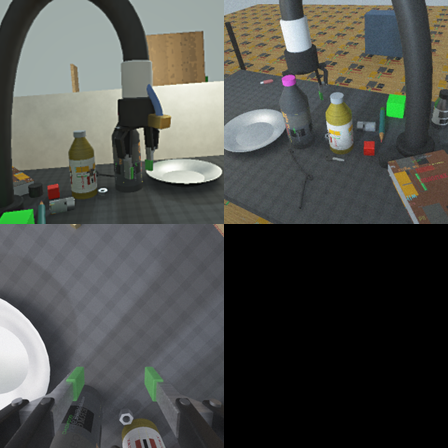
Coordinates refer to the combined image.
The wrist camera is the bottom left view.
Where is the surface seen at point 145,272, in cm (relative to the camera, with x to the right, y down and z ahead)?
(4.4, -8.4, 15.5)

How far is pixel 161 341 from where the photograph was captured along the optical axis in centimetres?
17.0

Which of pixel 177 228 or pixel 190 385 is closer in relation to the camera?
pixel 177 228

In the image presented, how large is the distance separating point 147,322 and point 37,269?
0.164 meters

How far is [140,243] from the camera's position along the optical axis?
14.9 cm

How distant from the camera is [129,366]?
6.91 inches

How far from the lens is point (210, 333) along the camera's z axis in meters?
0.169

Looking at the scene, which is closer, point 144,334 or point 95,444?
point 95,444

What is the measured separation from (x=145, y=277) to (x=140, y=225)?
0.062 m

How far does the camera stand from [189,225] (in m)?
0.146

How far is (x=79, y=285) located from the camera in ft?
0.512

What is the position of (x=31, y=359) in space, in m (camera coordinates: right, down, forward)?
(-0.115, 0.033, 0.165)

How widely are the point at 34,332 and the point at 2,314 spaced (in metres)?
0.052

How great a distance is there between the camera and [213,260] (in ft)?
0.503

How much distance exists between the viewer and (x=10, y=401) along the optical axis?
6.78 inches

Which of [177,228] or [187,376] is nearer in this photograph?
[177,228]

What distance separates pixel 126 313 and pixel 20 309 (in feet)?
0.484
